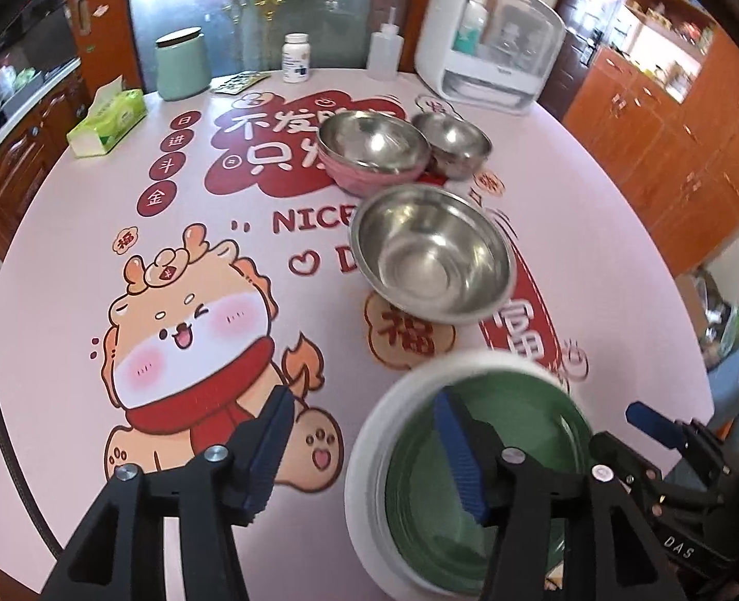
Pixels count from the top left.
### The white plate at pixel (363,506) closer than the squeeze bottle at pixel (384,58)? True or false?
true

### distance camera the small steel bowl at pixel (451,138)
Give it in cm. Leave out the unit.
38.5

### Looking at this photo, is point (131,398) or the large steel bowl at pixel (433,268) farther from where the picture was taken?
large steel bowl at pixel (433,268)

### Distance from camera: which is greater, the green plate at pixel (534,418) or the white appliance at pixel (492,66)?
white appliance

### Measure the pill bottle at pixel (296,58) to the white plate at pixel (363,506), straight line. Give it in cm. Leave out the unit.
65.7

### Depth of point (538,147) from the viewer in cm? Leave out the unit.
51.3

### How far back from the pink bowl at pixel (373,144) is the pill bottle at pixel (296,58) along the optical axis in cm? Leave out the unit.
11.3

